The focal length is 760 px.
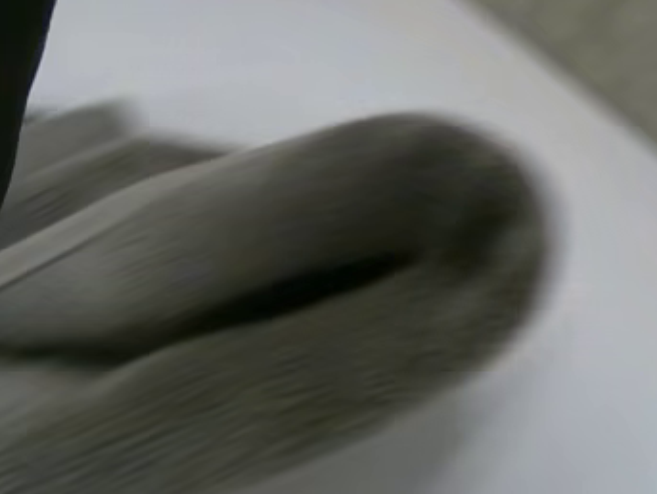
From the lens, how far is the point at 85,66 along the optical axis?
0.399m

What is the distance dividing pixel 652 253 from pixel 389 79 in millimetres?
213

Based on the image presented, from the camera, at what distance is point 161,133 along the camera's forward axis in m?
0.383

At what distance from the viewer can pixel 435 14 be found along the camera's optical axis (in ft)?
2.103

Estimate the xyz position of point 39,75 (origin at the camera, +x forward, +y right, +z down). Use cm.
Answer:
(38.1, -14.2, -8.5)

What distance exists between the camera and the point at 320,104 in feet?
1.509

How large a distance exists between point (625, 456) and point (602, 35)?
41.1 centimetres

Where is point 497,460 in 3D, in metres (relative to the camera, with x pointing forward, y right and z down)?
(0.314, 0.070, 0.089)

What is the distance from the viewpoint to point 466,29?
2.118ft

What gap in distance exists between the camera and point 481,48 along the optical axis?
630mm

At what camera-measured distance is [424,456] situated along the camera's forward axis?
0.993 feet

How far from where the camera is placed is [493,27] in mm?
677

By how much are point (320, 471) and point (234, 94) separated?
0.232m

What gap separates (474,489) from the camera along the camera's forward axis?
300 millimetres

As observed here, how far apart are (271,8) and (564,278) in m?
0.272

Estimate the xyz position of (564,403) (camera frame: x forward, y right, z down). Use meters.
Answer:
(0.352, 0.111, 0.074)
